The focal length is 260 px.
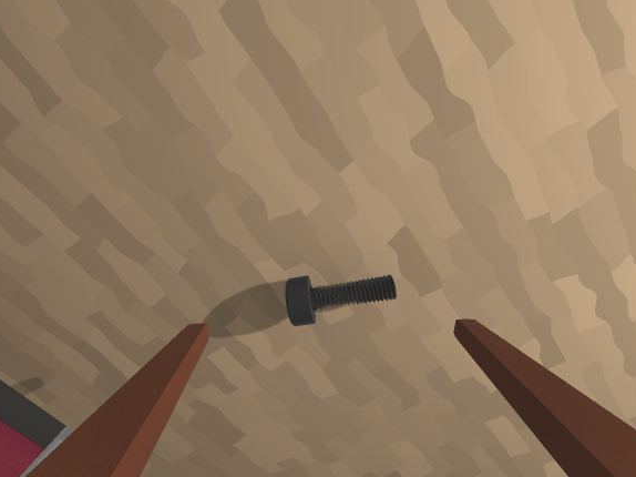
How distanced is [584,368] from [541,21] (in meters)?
0.296

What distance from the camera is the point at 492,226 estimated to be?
0.213m

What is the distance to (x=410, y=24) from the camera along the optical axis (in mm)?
173

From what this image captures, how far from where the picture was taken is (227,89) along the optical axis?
0.182 m

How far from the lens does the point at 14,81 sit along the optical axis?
0.178 m

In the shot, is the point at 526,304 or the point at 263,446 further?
the point at 263,446

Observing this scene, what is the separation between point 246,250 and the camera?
0.708 ft

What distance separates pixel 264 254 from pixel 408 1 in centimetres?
19.5

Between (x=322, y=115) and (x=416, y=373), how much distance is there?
24.4 centimetres

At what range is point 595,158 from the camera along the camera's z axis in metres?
0.199

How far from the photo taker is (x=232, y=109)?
0.185m

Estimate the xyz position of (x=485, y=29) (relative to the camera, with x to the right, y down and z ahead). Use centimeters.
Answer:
(10.6, -13.3, 17.5)

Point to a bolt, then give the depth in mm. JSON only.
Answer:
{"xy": [332, 295], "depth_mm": 202}

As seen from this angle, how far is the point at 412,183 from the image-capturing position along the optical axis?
0.664 feet

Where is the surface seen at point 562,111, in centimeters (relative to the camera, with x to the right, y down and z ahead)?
(16.7, -8.7, 19.0)

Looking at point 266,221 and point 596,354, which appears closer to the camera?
point 266,221

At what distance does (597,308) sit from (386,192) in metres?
0.218
